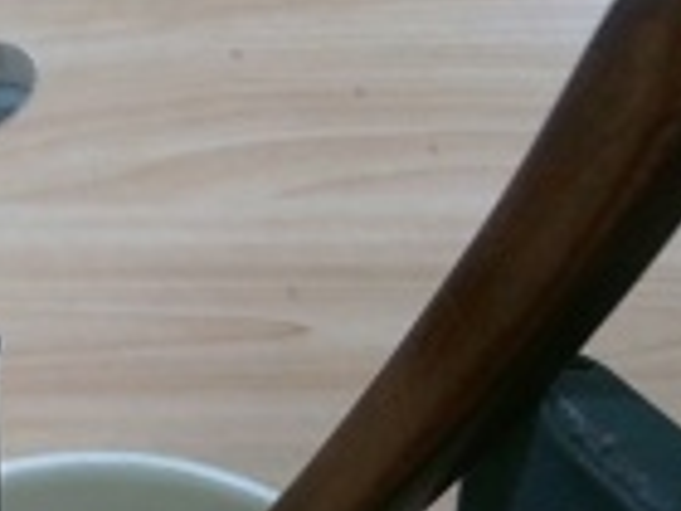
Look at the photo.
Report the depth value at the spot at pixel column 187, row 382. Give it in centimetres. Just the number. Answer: 25.4
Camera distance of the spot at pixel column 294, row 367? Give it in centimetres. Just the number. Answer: 25.7
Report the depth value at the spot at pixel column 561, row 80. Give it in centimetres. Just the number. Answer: 32.3
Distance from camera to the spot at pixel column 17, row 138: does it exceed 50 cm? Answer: No.
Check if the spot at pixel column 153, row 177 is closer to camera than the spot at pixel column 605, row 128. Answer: No.
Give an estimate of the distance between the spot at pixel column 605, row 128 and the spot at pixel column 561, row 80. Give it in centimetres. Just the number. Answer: 25.6
